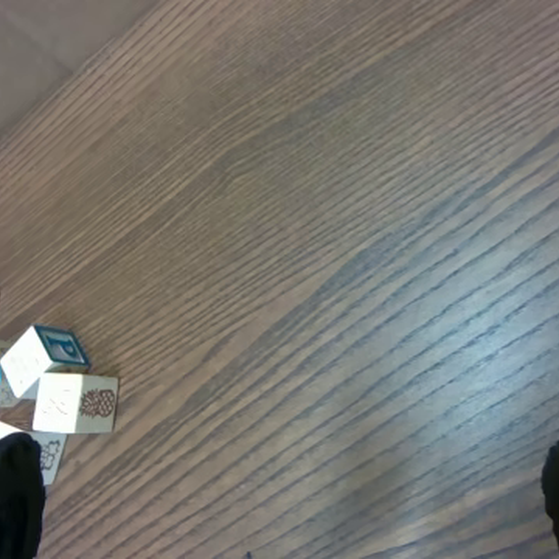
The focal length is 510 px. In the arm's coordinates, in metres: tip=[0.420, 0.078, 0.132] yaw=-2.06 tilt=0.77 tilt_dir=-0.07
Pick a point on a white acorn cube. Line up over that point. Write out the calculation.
White acorn cube: at (79, 396)
Where the gripper would land: (421, 434)
Offset right in the picture ≈ -0.170 m
Offset up in the picture ≈ 0.016 m
Picture right, in the arm's axes = (cos(yaw), sin(yaw)) = (cos(-2.06), sin(-2.06)) = (-0.470, -0.883)
Picture up, in the arm's axes = (-sin(yaw), cos(yaw)) = (0.883, -0.470)
Move = offset right · picture right + offset up · picture up = -0.170 · (-0.470, -0.883) + 0.016 · (0.883, -0.470) = (0.094, 0.143) m
New position = tip + move = (0.420, 0.078) + (0.094, 0.143) = (0.514, 0.221) m
Distance to move = √(0.094² + 0.143²) = 0.171 m
Already lined up (within 0.02 m)? 0.171 ≥ 0.02, so no
